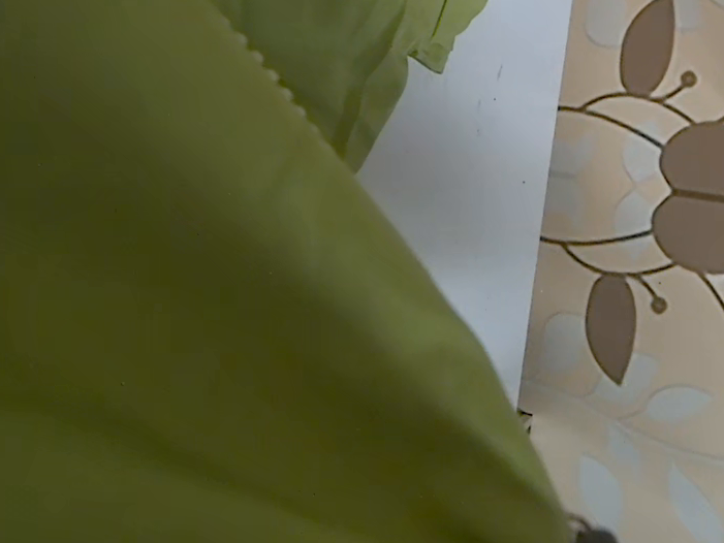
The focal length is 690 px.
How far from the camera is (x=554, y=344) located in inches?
30.38

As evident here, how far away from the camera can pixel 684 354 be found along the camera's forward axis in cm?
69.4

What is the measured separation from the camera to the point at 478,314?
58.6 centimetres

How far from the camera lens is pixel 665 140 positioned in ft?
2.264

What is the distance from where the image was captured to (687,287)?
0.688 metres

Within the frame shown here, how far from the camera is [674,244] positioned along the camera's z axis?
693 millimetres

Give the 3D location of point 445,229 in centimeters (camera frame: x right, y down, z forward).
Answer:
(6.2, -2.9, 50.4)

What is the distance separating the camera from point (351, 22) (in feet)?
1.123

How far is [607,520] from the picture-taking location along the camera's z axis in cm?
75.1

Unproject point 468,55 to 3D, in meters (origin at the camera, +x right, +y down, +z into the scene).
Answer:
(0.076, -0.145, 0.483)

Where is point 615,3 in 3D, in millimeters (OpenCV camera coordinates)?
(279, -281, 709)

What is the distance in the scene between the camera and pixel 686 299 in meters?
0.690

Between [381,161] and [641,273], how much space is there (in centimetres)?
42.4
